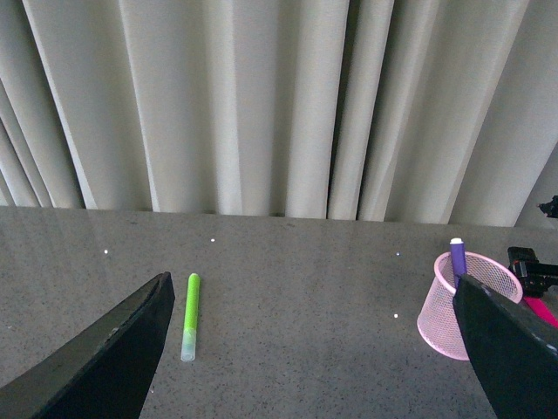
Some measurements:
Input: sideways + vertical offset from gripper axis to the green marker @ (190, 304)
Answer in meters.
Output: left by 0.122 meters, then down by 0.254 meters
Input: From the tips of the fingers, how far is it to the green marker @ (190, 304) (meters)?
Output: around 0.378 meters
